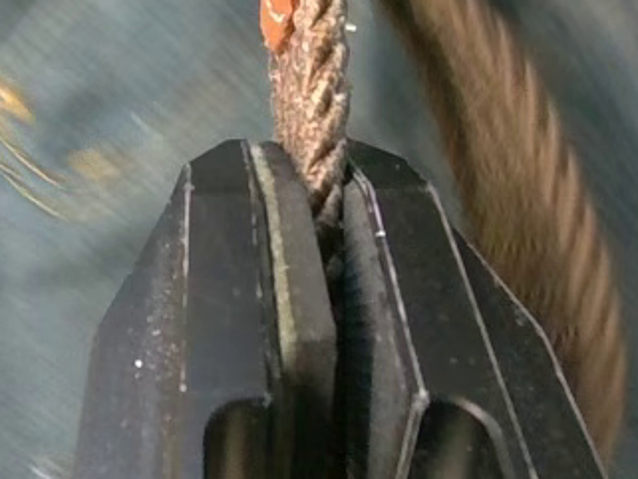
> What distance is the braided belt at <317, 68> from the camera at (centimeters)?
That's 7.8 cm.
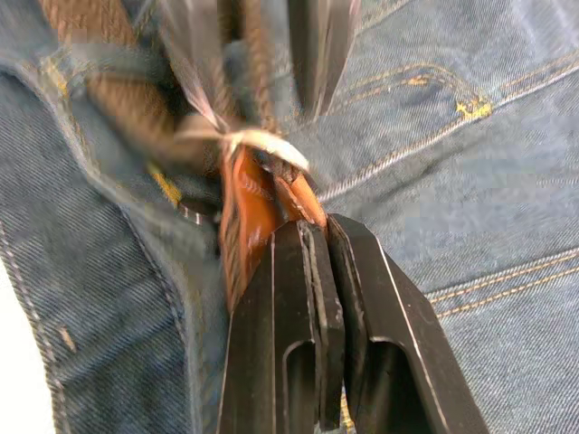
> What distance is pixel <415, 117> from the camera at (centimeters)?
That's 17.1 cm.
